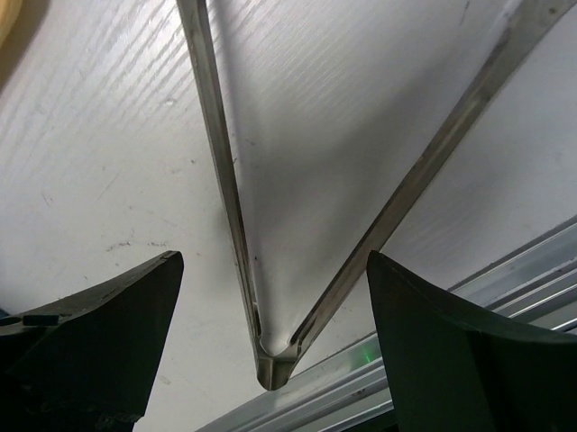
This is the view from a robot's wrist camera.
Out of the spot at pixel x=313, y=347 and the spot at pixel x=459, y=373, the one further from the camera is the spot at pixel x=313, y=347.
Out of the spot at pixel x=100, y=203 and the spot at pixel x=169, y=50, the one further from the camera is the spot at pixel x=100, y=203.
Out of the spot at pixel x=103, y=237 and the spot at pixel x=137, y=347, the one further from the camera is the spot at pixel x=103, y=237.
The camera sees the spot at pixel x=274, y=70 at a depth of 14.0 cm.
